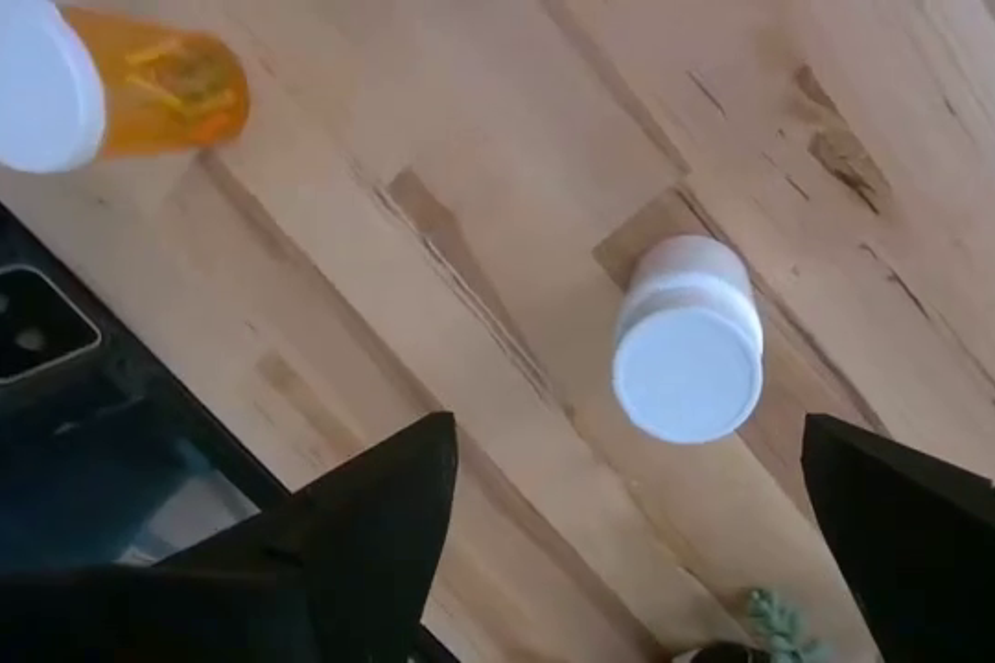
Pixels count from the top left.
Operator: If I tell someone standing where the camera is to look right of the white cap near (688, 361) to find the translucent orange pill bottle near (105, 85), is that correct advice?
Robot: No.
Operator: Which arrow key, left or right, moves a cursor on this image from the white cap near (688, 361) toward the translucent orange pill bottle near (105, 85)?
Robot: Left.
